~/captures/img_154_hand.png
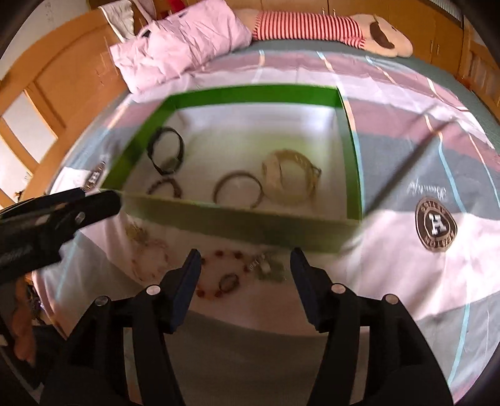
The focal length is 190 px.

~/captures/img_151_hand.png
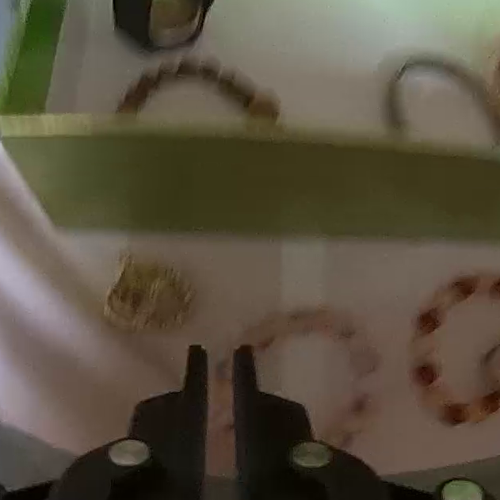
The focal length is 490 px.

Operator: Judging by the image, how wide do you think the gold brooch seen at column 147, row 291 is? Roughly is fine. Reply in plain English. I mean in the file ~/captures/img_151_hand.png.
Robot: A grasp on the gold brooch seen at column 147, row 291 requires a jaw opening of about 1 in.
